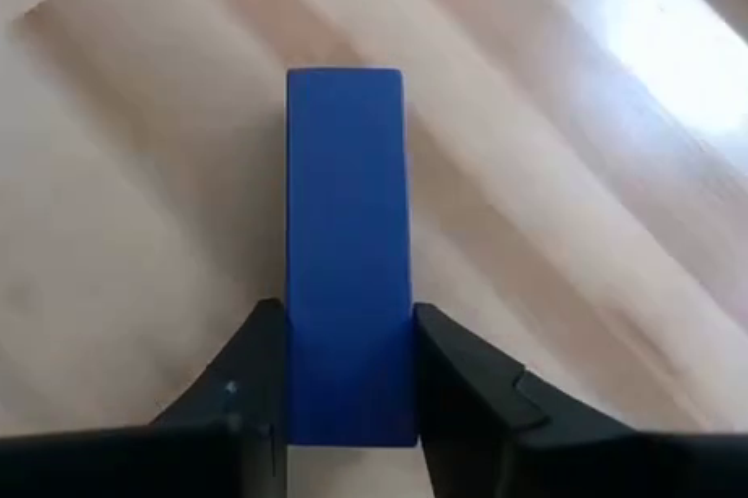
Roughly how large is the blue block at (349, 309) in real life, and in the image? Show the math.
Actual span ≈ 6.6 cm
Opposite edges: (344, 69), (353, 445)
Apparent span = √((353 − 344)² + (445 − 69)²) = 376 px
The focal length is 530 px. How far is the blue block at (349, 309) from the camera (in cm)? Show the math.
Depth = focal length × actual span ÷ apparent span = 530 × 6.6 ÷ 376 = 9.3 cm
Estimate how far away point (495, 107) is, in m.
0.124
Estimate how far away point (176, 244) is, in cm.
10.5
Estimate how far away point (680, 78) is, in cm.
13.6
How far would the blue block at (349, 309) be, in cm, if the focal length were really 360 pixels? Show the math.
Depth = focal length × actual span ÷ apparent span = 360 × 6.6 ÷ 376 = 6.3 cm
